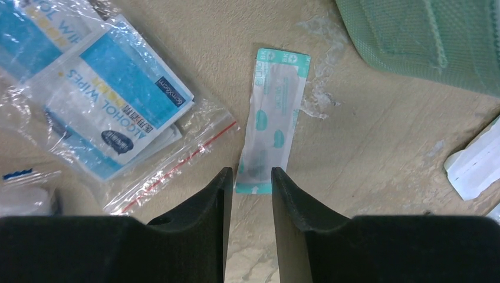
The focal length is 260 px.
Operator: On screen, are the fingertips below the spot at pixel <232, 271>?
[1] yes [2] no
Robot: 2
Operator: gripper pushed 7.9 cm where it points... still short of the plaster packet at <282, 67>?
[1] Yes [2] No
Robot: 2
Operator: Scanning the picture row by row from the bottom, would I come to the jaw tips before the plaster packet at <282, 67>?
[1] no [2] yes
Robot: 2
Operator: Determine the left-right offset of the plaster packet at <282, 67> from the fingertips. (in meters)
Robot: right by 0.016 m
